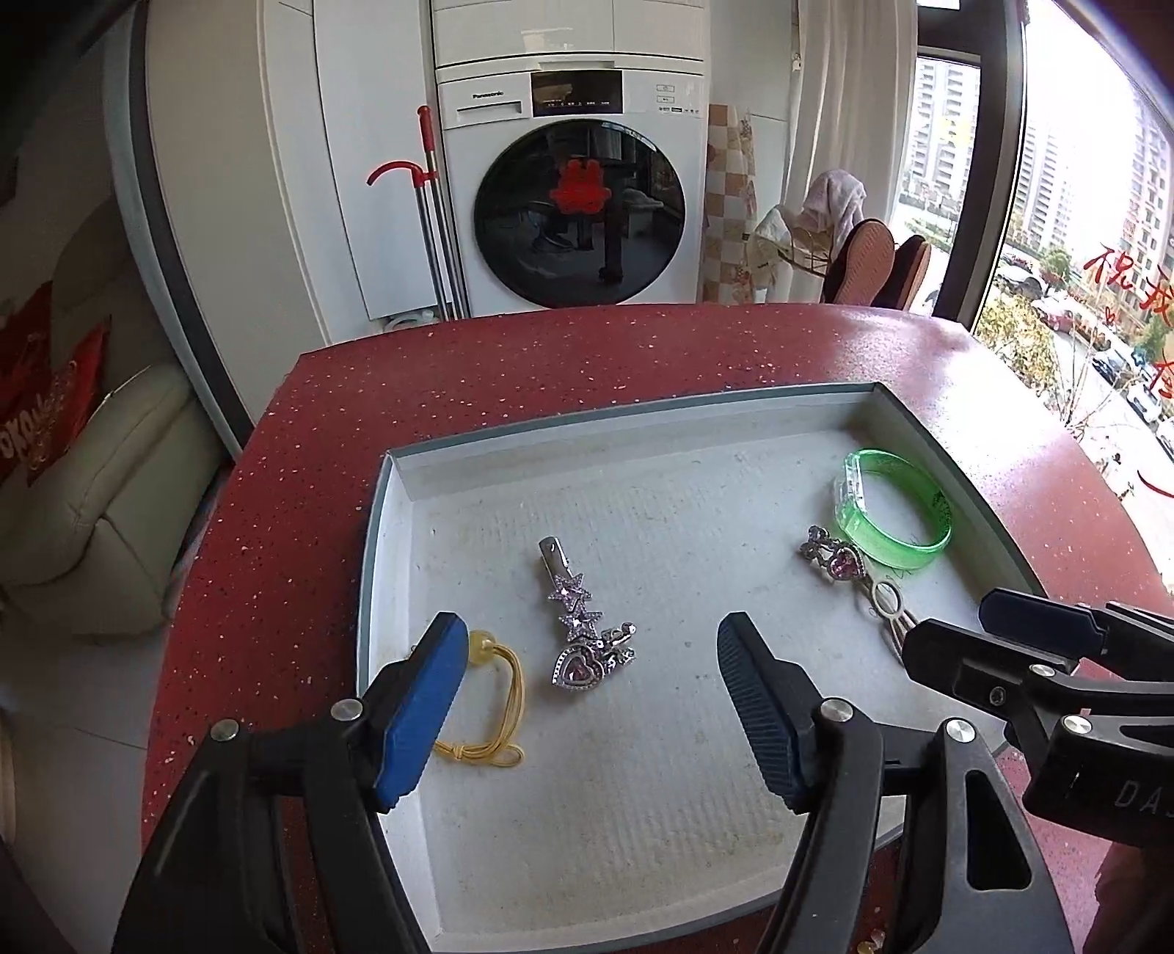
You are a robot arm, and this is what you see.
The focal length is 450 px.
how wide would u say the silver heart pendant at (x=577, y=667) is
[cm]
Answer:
1.7 cm
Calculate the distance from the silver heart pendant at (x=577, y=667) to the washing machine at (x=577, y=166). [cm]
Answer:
101.9 cm
